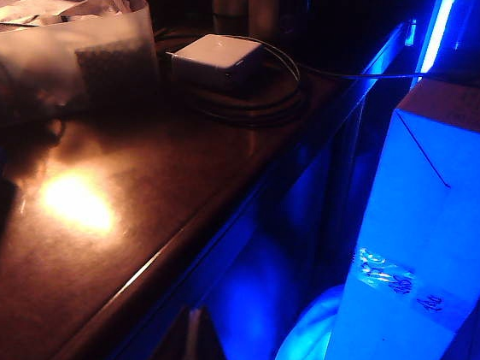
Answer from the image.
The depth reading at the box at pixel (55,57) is 35.1 cm.
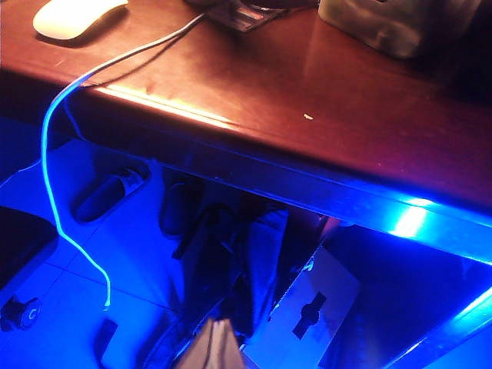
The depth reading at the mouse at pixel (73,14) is 35.9 cm.
